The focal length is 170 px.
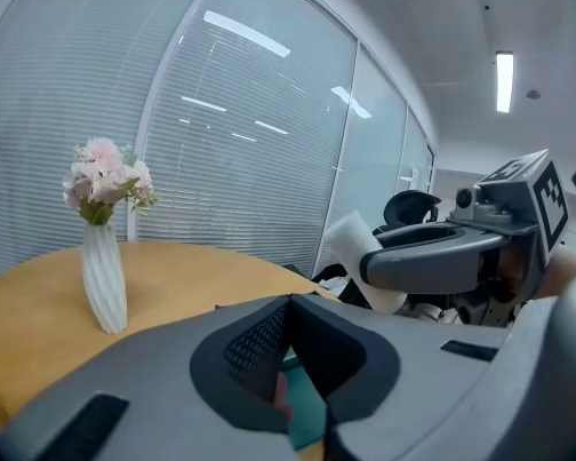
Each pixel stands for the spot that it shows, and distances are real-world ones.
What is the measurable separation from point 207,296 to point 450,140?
4.793 meters

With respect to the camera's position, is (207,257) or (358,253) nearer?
(358,253)

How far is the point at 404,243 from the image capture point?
0.151 metres

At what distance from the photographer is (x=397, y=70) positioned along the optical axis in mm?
1286

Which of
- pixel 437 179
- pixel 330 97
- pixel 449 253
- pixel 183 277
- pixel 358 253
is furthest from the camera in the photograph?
pixel 437 179

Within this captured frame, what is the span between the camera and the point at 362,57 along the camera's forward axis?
37.57 inches

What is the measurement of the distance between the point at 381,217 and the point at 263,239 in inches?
56.82

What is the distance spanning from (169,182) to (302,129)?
0.747 m

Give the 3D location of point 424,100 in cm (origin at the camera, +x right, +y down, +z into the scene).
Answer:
(230.6, -212.4, 190.5)

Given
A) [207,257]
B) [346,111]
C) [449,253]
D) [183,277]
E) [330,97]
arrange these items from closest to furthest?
1. [449,253]
2. [183,277]
3. [207,257]
4. [330,97]
5. [346,111]

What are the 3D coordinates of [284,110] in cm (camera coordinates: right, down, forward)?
(-2.6, -64.1, 79.0)

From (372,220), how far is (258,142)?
138.7cm

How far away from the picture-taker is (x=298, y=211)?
1.071 m

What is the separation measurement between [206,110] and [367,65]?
4.757 feet

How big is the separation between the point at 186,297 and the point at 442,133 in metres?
4.880

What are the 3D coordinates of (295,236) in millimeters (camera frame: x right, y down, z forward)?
(48, 38, 1120)

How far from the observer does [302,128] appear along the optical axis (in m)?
0.888

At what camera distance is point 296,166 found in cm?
95.3

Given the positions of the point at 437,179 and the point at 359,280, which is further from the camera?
the point at 437,179

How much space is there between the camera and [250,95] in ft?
2.200

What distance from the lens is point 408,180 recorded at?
2.055 metres

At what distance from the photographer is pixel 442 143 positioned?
8.890 ft

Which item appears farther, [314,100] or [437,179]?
[437,179]
